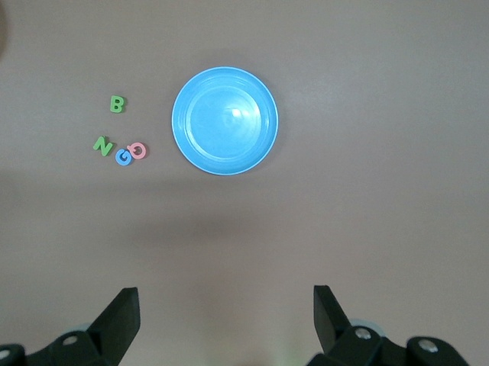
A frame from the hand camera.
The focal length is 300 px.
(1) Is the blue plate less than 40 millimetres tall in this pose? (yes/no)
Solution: Yes.
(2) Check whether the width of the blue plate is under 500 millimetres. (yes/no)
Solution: Yes.
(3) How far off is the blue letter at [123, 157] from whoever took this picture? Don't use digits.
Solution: Five hundred eighty-five millimetres.
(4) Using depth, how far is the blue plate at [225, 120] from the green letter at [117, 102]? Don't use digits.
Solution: Two hundred twelve millimetres.
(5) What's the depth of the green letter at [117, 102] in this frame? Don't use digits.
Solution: Five hundred sixty-nine millimetres.
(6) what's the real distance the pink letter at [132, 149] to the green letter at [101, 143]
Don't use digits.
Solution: Sixty-three millimetres.
